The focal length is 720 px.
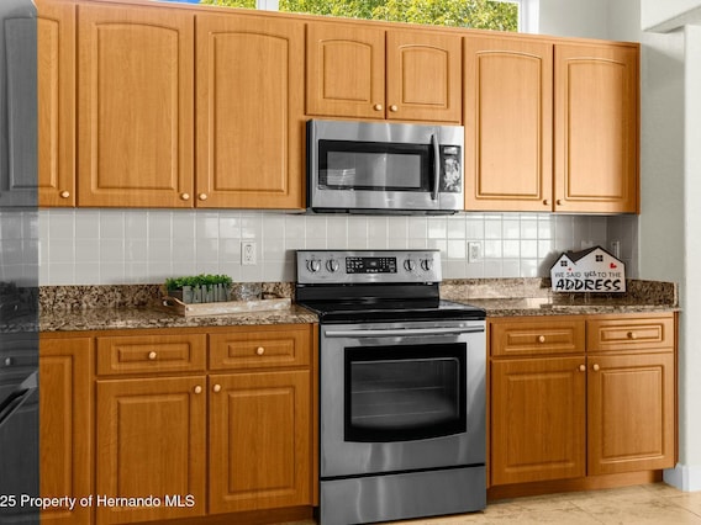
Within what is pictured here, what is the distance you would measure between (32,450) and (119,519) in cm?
81

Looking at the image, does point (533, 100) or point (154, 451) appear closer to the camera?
point (154, 451)

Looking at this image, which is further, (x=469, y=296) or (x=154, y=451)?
(x=469, y=296)

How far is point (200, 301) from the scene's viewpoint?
2.96 meters

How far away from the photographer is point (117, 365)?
2671 millimetres

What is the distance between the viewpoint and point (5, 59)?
1.71 m

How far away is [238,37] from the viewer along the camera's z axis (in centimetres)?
308

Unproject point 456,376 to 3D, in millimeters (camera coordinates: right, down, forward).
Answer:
(447, 483, 3025)

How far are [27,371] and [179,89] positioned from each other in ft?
5.00

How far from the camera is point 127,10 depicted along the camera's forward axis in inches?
117

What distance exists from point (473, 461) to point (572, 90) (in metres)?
1.83

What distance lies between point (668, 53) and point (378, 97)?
1425 mm

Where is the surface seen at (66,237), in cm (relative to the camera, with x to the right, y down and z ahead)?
(-128, -11, 325)

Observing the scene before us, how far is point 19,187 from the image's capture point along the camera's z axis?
1.80 metres

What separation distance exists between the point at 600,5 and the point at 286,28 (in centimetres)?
185

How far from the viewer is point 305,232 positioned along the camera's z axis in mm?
3511

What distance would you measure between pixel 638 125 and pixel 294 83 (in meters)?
1.75

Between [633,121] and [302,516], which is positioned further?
[633,121]

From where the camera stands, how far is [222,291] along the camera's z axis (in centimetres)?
306

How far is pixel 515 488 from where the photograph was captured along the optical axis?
3235 millimetres

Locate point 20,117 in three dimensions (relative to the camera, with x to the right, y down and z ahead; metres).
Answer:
(-0.84, -0.37, 1.84)
